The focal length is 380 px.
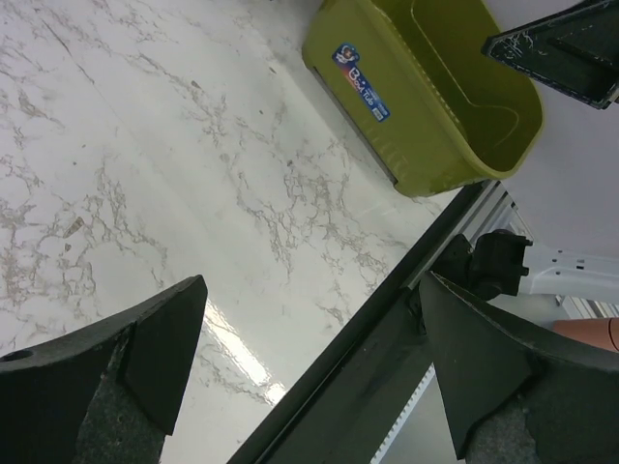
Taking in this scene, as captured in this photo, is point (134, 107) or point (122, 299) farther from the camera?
point (134, 107)

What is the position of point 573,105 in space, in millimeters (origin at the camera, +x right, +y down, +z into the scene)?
(453, -224, 657)

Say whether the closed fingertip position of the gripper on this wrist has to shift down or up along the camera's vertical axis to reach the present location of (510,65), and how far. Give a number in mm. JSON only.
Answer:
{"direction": "up", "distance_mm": 135}

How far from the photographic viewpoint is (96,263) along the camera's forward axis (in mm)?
393

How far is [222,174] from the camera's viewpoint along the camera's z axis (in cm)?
49.0

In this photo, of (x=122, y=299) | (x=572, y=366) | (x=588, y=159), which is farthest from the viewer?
(x=588, y=159)

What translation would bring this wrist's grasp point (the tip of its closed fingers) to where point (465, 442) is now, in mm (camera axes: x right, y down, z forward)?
(43, 39, -46)

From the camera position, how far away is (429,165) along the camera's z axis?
557 millimetres

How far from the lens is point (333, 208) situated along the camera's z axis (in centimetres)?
56.9

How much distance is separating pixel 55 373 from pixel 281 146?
1.664ft

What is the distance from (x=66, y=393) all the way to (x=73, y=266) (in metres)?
0.37

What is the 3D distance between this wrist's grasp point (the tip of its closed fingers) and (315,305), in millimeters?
374

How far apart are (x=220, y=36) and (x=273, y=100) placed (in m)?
0.12

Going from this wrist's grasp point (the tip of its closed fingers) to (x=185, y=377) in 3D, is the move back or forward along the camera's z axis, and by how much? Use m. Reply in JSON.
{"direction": "back", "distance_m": 0.022}

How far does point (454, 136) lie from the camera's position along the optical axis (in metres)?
0.49

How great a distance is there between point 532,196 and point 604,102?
0.61 metres

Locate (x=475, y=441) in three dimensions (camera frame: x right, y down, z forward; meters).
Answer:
(0.042, 0.054, 0.098)

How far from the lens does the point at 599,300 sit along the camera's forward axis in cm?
48.7

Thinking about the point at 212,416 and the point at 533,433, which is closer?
the point at 533,433

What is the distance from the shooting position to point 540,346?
80 mm

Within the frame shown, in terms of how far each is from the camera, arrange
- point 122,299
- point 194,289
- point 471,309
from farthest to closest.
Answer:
point 122,299 > point 194,289 > point 471,309

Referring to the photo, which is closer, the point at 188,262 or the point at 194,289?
the point at 194,289

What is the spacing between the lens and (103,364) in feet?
0.26

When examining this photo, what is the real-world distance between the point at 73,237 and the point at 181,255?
10.9cm

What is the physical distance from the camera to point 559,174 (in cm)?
73.4

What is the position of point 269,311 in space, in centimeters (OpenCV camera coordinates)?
(-5.8, 9.9, 47.9)

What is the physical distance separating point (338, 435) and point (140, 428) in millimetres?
447
